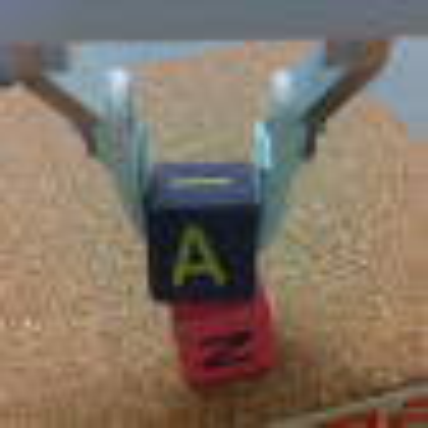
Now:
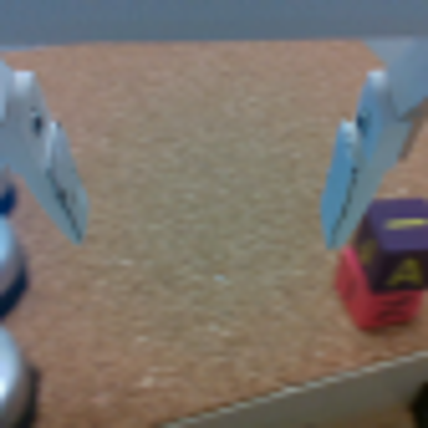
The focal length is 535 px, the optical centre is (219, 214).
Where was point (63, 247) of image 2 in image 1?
out of view
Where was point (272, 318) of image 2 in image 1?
[73, 376]
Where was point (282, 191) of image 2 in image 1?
hidden
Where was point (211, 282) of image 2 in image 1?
[16, 330]
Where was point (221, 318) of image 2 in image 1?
[4, 377]
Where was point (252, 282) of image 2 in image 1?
[68, 328]
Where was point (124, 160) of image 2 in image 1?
out of view
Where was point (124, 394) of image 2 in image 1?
out of view
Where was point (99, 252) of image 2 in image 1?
out of view
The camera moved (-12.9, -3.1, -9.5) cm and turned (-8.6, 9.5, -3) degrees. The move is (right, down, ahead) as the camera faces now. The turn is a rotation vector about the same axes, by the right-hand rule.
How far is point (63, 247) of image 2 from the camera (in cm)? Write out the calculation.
Same point in image 1: out of view, so can't triangulate
Depth by eye ~ 34.3 cm
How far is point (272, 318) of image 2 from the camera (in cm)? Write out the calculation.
Same point in image 1: (73, 376)
Lens distortion: small
Corrected for the turn = (73, 376) rotated by (8.6, -9.5, 3) degrees = (-28, 288)
Parallax in x = -28 - 272 = -300 px
Pixels from centre = -28 - 219 = -247 px
Depth = (focal length * move right - pixels from centre * move ahead) / parallax = (535 * (-12.9) - (-247) * (-9.5)) / (-300) = (-6901.5 - 2346.5) / (-300) = -9248 / (-300) = 30.8 cm
